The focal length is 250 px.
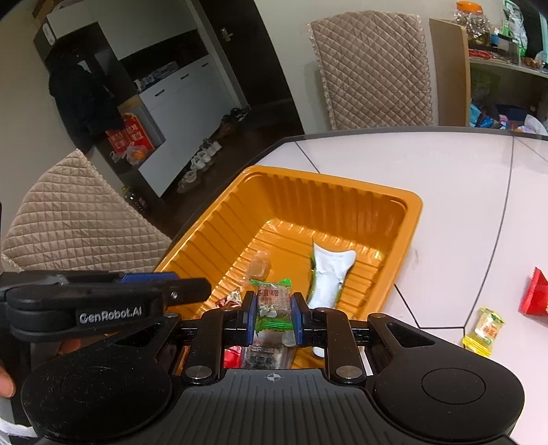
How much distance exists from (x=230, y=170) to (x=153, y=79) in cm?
119.6

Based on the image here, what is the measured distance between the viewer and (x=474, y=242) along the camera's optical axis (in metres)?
0.217

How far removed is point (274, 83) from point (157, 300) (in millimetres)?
2973

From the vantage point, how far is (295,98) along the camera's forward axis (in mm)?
1195

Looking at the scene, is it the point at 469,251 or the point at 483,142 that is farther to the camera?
the point at 483,142

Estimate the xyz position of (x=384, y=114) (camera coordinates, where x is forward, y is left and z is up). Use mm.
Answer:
(874, -440, 488)

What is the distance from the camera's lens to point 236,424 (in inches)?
1.59

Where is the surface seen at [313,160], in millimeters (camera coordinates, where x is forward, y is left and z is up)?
(409, -66, 127)

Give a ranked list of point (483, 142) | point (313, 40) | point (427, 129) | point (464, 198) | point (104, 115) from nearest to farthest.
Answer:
point (464, 198), point (483, 142), point (427, 129), point (313, 40), point (104, 115)

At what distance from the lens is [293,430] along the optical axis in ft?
0.128

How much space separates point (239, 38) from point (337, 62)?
7.133 feet

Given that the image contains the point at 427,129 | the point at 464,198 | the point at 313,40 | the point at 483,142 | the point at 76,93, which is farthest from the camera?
the point at 76,93

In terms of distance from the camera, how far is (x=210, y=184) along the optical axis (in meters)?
1.986

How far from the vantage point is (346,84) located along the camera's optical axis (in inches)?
33.01

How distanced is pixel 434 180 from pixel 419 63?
2.424 feet

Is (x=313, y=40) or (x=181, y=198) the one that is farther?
(x=181, y=198)

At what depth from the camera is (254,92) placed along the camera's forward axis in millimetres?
2722

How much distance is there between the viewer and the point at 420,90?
737 millimetres

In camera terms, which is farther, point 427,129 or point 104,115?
point 104,115

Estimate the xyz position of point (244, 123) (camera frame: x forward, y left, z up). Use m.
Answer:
(2.610, 0.328, 1.242)

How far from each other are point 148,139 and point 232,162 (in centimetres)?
76.3

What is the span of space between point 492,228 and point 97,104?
2.308m

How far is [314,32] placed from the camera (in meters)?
0.718
